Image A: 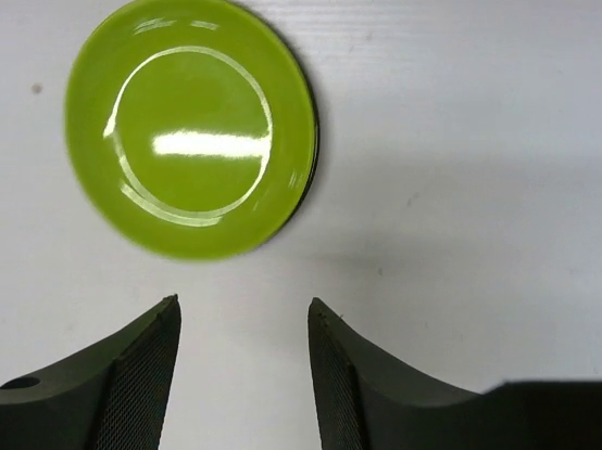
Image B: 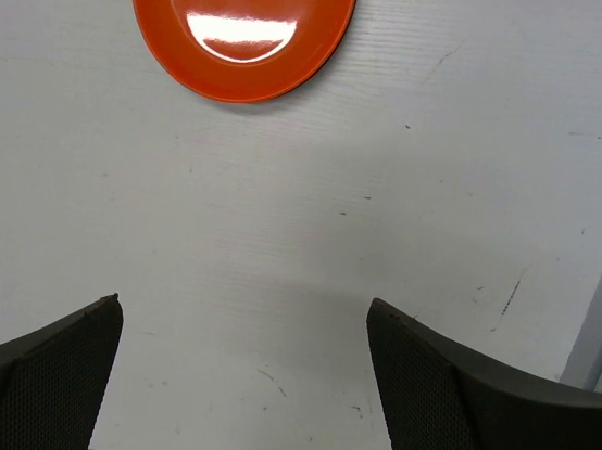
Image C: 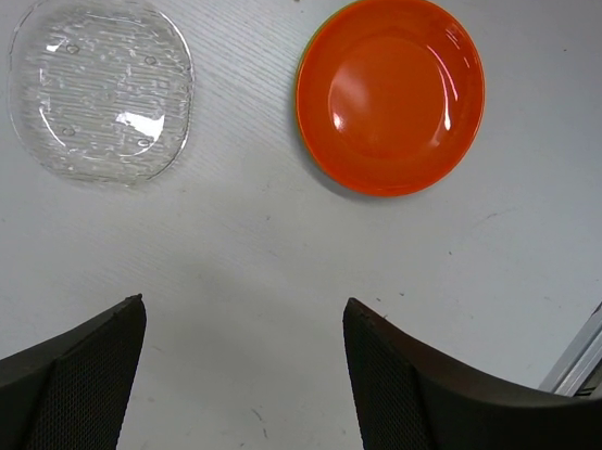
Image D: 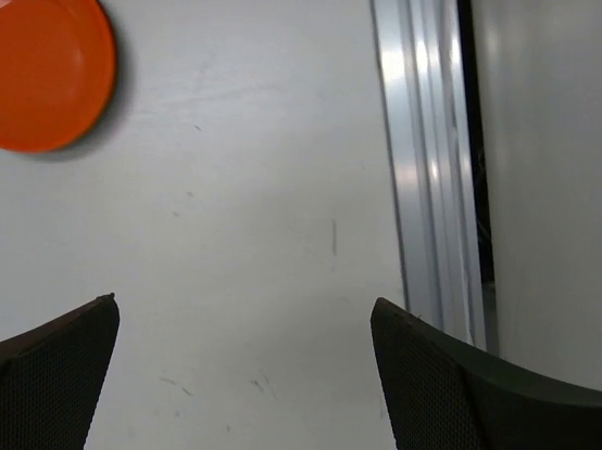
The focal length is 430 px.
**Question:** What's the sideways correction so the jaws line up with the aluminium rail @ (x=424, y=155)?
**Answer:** 147mm right

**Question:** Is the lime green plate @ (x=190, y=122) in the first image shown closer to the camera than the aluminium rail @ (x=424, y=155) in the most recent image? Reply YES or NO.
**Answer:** YES

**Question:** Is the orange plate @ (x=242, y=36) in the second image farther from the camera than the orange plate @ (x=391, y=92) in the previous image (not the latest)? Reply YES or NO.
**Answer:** NO

